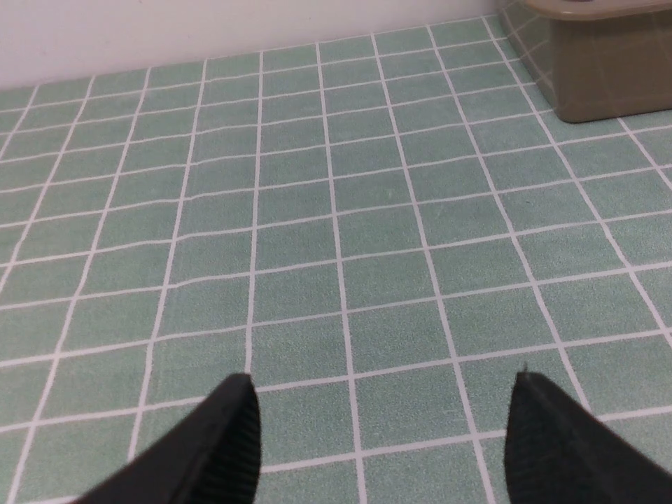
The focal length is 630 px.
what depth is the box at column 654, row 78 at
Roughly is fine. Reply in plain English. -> Seen from the camera, the box at column 654, row 78 lies at a depth of 38cm.
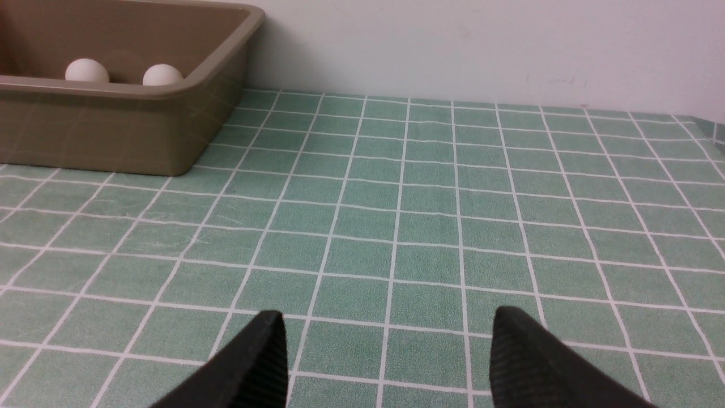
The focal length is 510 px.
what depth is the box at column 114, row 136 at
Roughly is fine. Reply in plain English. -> Seen from the camera, the box at column 114, row 136 lies at a depth of 40cm.
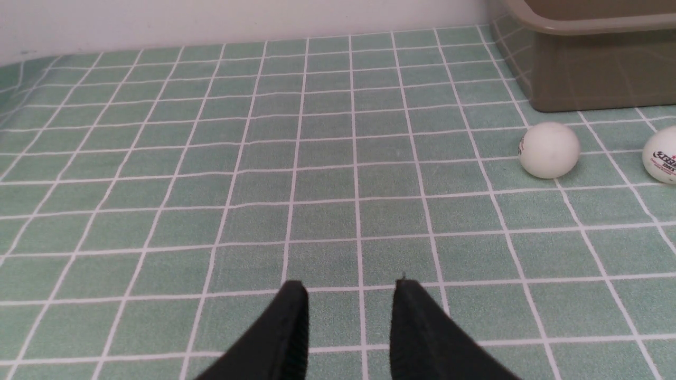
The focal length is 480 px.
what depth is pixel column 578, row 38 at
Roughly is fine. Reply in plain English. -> Seen from the camera, pixel column 578, row 38 lies at a depth of 35cm.
